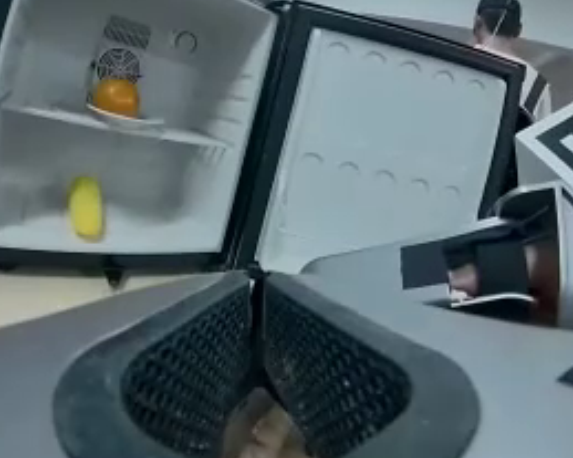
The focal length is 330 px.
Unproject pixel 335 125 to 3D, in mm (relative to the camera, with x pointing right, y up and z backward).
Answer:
(76, 154, -489)

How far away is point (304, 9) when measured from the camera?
1.388ft

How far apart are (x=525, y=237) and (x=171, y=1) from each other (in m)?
0.558

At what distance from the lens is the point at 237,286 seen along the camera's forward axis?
4.29 inches

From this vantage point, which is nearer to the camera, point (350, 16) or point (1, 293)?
point (1, 293)

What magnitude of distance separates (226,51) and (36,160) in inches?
15.59

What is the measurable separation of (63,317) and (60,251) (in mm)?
408

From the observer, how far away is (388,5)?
88.37 inches

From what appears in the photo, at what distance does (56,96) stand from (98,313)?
0.568 m

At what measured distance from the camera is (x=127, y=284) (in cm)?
48.2

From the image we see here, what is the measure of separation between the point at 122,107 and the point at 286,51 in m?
0.261

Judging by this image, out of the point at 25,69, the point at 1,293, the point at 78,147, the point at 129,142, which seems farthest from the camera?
the point at 129,142

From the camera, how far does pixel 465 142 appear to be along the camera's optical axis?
49.4 centimetres

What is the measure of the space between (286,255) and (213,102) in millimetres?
306

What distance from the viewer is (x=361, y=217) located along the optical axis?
0.533 metres

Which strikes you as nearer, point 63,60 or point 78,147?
point 63,60

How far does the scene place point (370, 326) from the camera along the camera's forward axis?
85mm

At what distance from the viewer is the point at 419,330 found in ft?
0.268

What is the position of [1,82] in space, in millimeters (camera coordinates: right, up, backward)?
(-337, 144, -285)

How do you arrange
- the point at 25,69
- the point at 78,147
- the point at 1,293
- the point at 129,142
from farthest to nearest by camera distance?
the point at 129,142, the point at 78,147, the point at 25,69, the point at 1,293

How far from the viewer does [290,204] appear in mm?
528

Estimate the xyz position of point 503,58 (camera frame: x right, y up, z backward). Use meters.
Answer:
(0.363, 0.247, -0.448)

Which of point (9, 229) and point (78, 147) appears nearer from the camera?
point (9, 229)
